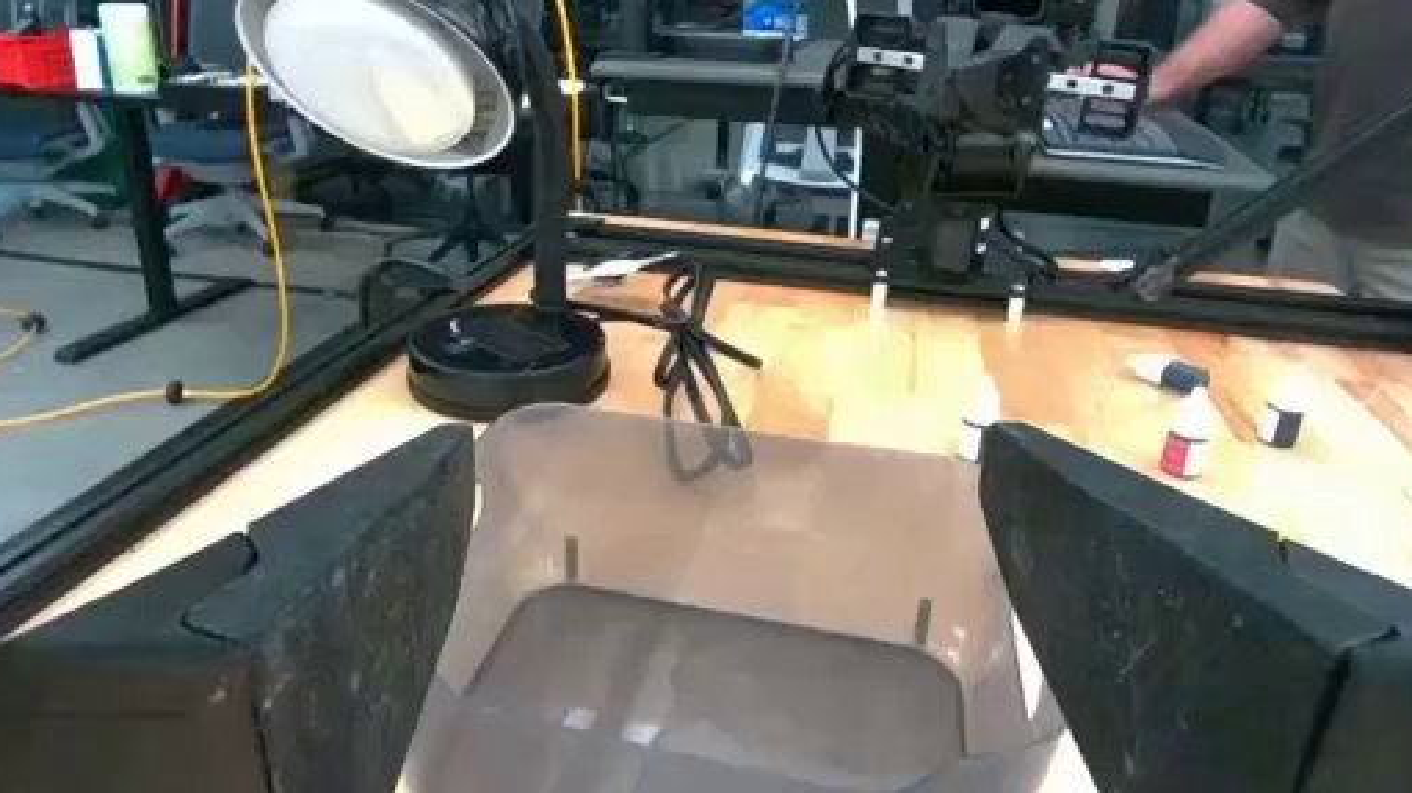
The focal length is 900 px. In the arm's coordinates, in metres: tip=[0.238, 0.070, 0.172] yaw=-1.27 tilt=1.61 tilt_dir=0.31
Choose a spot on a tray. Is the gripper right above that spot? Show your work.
Tray: at (706, 628)
Spot straight below the gripper: below the picture
Offset right in the picture: about 0.015 m
Offset up in the picture: about 0.205 m
Picture right, in the arm's axes = (cos(yaw), sin(yaw)) = (cos(-1.27), sin(-1.27)) = (0.296, -0.955)
Picture up, in the arm's axes = (-sin(yaw), cos(yaw)) = (0.955, 0.296)
Move = offset right * picture right + offset up * picture up = 0.015 * (0.296, -0.955) + 0.205 * (0.955, 0.296) = (0.200, 0.046) m
New position = tip + move = (0.238, 0.070) + (0.200, 0.046) = (0.438, 0.116) m
Length of the move = sqrt(0.200^2 + 0.046^2) = 0.205 m
Lined up (within 0.02 m)? 0.205 >= 0.02, so no
